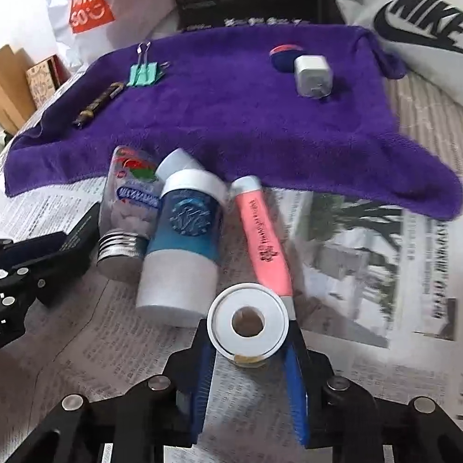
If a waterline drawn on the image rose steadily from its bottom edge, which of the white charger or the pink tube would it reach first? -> The pink tube.
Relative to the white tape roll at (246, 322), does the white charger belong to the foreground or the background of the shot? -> The background.
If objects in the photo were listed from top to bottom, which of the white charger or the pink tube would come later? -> The pink tube.
